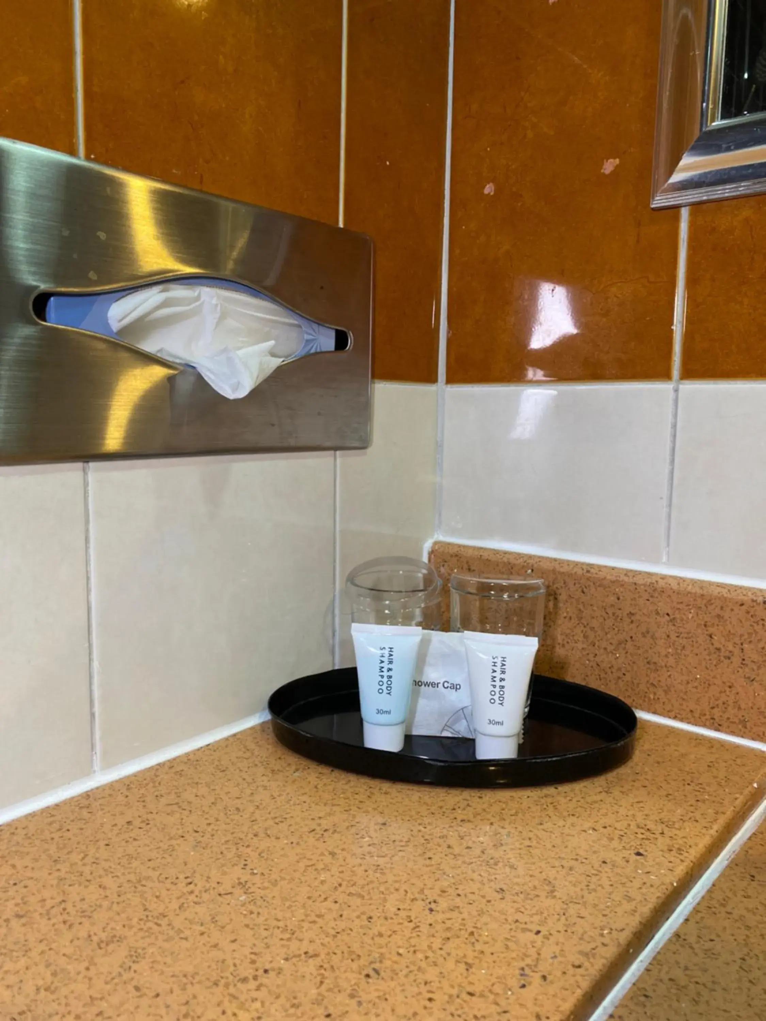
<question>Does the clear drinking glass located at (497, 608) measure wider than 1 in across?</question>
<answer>Yes</answer>
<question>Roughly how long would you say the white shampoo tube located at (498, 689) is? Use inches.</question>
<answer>Around 3 in</answer>
